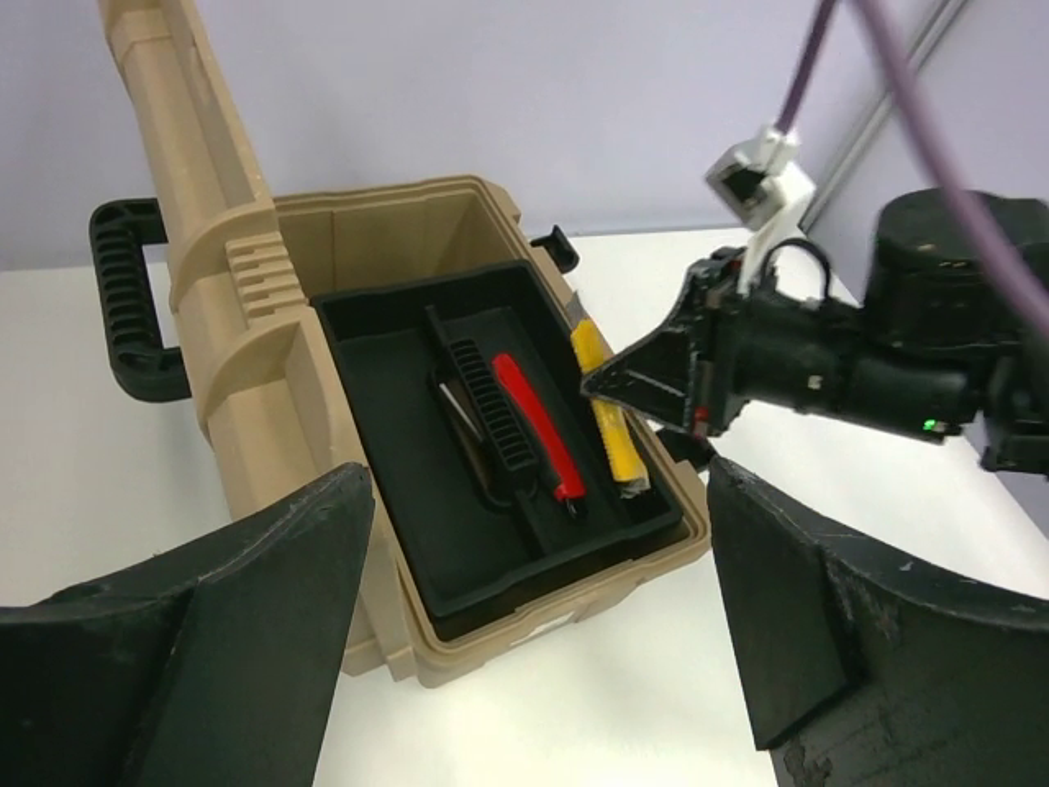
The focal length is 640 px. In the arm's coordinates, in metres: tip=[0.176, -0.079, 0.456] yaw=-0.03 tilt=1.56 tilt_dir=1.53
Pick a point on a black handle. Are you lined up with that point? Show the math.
Black handle: pixel (148, 368)
Spot straight below the gripper: (418, 780)
Gap right in the image ≈ -0.165 m
Gap up in the image ≈ 0.127 m
Image right, in the arm's axes = (cos(yaw), sin(yaw)) = (cos(-0.03), sin(-0.03)) = (1.000, -0.030)
Image up, in the arm's axes = (-sin(yaw), cos(yaw)) = (0.030, 1.000)
Move = gap right × image right + gap up × image up = -0.165 × (1.000, -0.030) + 0.127 × (0.030, 1.000) = (-0.161, 0.132) m
Goal = tip + move = (0.176, -0.079) + (-0.161, 0.132) = (0.015, 0.053) m
Length of the move = √((-0.161)² + 0.132²) = 0.208 m
Lined up (within 0.02 m)? 0.208 ≥ 0.02, so no
